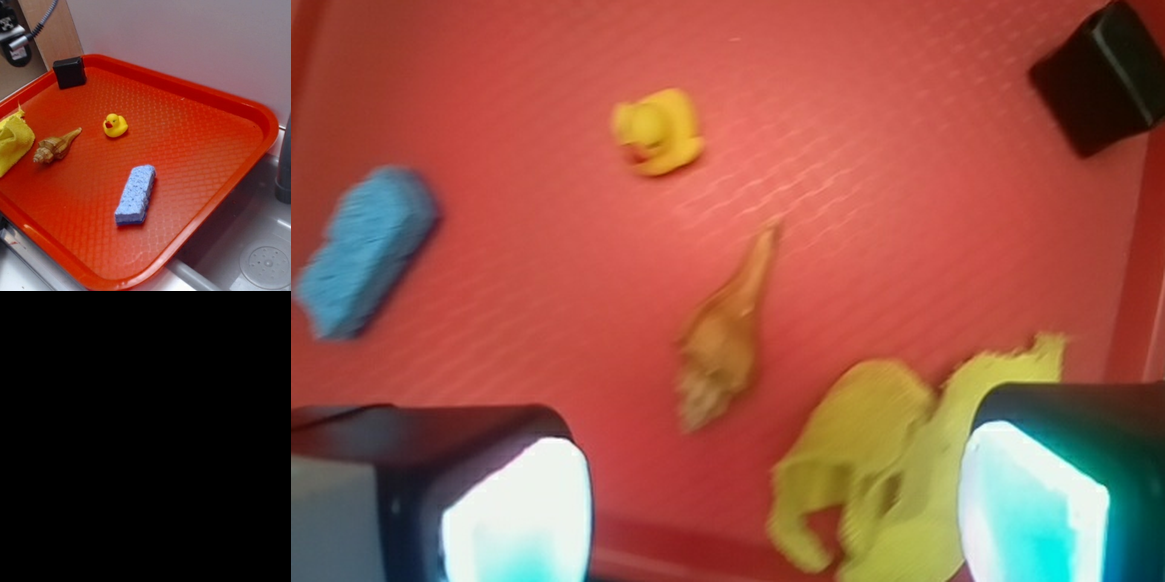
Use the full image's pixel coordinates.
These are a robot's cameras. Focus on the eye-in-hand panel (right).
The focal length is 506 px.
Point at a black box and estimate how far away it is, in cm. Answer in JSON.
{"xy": [1107, 79], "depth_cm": 17.4}
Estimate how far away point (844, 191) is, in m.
0.213
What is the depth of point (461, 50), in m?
0.213
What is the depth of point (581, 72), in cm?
21.2
